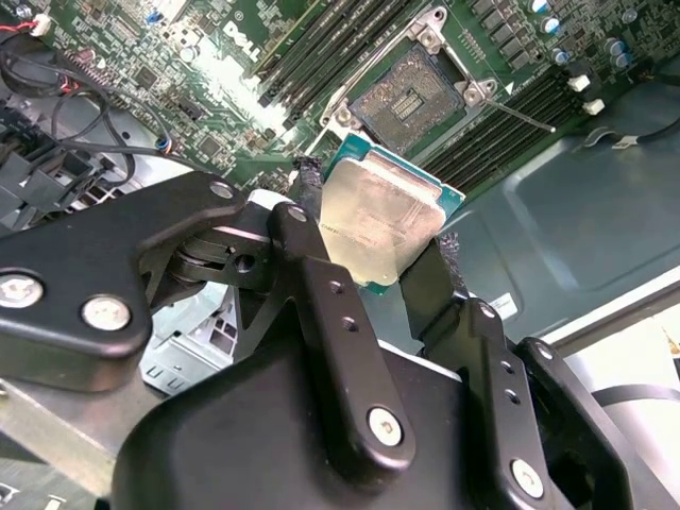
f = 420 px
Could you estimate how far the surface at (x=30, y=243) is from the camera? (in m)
0.065 m.
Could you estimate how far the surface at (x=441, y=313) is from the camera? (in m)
0.132 m.
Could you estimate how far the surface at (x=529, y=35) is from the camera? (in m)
0.253 m.
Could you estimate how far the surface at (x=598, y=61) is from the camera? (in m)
0.260 m.
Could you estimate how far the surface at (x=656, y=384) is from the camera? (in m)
0.326 m.
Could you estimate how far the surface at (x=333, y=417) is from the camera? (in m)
0.064 m.
